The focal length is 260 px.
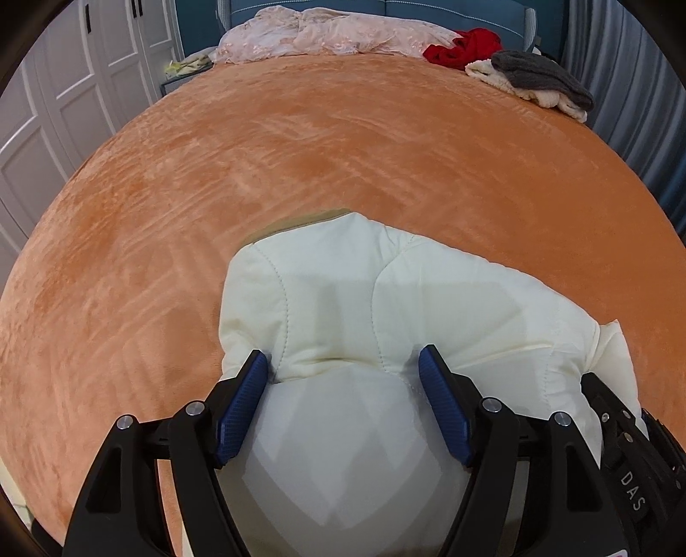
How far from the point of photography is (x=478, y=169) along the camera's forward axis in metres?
0.26

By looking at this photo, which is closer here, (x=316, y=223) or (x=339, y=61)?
(x=316, y=223)

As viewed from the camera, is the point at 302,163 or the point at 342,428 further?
the point at 302,163

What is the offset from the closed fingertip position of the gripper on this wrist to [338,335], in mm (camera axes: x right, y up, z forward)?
(-3, 16, -27)

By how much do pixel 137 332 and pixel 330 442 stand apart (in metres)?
0.16

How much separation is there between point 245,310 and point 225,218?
0.452ft

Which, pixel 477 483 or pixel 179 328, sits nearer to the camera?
pixel 477 483

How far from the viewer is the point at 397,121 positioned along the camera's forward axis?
12.62 inches

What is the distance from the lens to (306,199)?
221 mm

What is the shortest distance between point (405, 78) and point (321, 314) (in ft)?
2.25

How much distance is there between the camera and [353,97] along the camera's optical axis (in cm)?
38.4

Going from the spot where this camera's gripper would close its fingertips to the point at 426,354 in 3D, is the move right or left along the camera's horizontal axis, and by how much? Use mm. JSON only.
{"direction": "right", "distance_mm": 32}

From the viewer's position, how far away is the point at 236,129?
32.0 centimetres

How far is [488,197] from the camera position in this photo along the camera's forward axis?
0.747 ft

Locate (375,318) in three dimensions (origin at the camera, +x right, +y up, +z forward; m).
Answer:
(0.012, -0.013, 0.109)

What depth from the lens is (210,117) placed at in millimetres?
366

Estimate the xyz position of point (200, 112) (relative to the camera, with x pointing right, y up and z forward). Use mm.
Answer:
(-295, 356, 393)

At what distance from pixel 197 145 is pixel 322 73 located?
0.43 meters

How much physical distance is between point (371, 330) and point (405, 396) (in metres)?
0.03

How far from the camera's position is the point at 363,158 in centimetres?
25.8

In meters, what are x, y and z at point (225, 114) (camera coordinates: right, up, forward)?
(-0.216, 0.312, 0.367)

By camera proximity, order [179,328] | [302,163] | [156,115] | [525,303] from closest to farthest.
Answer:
[525,303] → [179,328] → [302,163] → [156,115]

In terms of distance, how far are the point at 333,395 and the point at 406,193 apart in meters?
0.19

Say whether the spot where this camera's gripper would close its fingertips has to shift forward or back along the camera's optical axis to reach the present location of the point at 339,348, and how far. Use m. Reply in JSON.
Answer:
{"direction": "back", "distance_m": 0.028}

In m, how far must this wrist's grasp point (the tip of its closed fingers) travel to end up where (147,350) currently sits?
0.14

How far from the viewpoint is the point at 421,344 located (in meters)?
0.11

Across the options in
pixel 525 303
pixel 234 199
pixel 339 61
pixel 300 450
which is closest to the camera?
pixel 300 450
